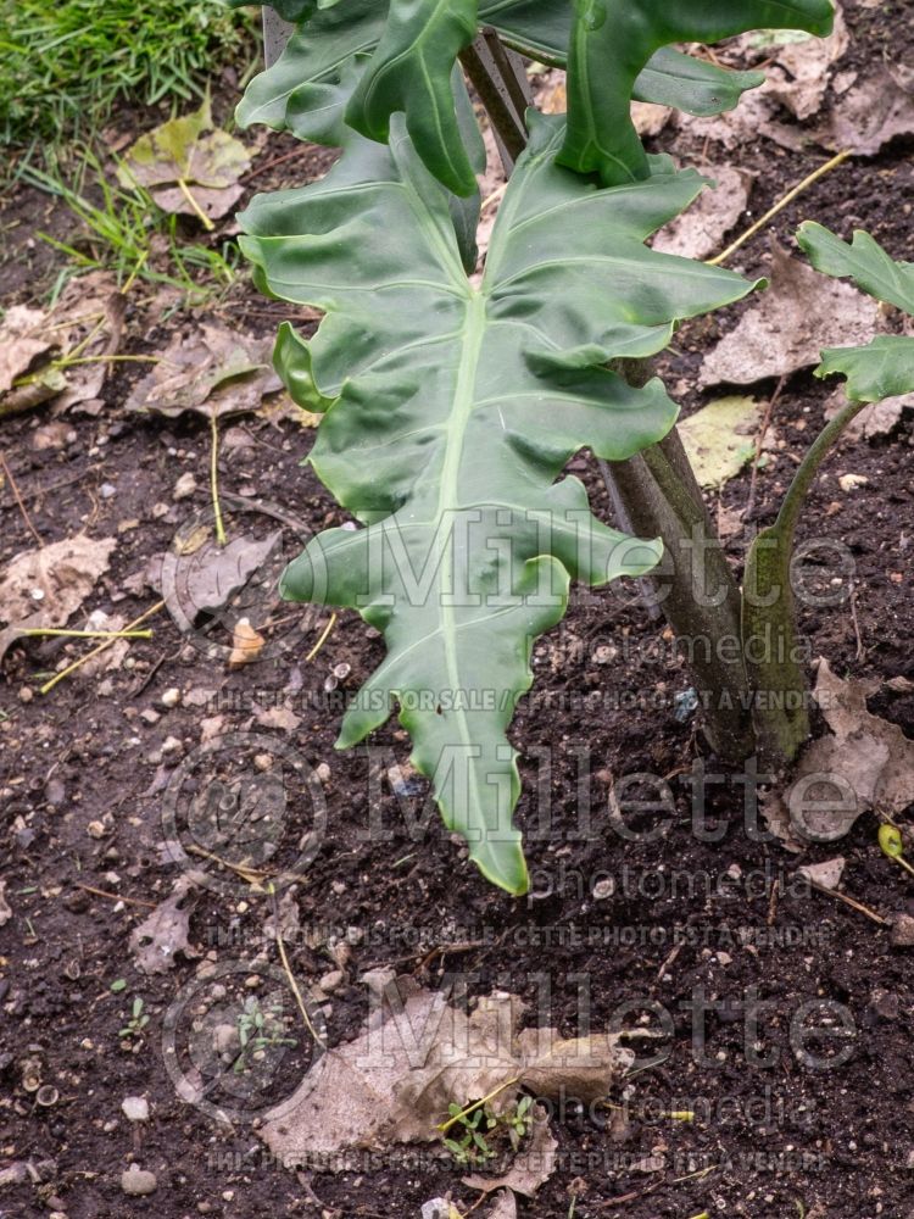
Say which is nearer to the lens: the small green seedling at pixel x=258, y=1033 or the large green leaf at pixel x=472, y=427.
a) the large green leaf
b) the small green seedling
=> a) the large green leaf
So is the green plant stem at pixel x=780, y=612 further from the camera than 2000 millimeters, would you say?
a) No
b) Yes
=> a) No
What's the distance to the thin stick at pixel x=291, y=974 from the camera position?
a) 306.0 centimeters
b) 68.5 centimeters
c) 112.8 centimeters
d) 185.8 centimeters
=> c) 112.8 centimeters
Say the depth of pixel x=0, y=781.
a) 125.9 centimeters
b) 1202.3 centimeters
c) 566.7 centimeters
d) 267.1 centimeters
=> a) 125.9 centimeters
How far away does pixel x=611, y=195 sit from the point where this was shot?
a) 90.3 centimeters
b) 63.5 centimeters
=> a) 90.3 centimeters
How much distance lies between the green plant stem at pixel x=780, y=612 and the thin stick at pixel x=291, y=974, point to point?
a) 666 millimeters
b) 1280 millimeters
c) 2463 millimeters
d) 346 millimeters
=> d) 346 millimeters
